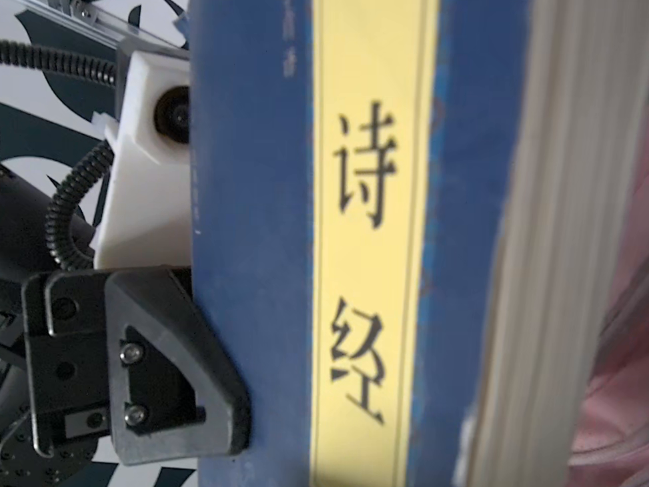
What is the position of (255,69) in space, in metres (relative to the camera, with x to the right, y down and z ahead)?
(-0.014, -0.033, 0.097)

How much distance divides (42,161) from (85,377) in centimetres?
68.2

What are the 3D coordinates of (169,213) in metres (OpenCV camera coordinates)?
(-0.056, -0.009, 0.172)

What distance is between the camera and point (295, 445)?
3.57 inches

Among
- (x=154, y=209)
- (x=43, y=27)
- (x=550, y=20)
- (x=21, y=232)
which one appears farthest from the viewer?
(x=43, y=27)

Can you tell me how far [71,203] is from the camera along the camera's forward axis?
0.205 metres

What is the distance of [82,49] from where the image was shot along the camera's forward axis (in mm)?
776

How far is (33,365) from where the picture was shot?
0.518 ft

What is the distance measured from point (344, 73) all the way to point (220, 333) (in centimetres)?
8.2

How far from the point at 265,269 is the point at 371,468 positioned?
0.151ft

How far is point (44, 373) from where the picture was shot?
0.522 ft

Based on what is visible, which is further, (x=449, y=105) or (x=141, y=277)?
(x=141, y=277)

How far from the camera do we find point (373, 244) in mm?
65

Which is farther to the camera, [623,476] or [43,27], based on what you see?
[43,27]

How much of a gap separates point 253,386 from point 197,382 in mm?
23

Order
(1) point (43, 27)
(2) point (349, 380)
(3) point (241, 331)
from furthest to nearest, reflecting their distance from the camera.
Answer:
(1) point (43, 27)
(3) point (241, 331)
(2) point (349, 380)

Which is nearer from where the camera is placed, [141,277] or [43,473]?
[141,277]

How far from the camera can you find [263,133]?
0.096 m

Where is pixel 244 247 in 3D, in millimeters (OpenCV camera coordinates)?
(-19, 1, 108)

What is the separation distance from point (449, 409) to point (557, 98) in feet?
0.113

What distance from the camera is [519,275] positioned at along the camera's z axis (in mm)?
46

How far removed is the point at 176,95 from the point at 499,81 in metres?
0.130

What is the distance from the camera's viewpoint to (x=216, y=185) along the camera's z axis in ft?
0.398
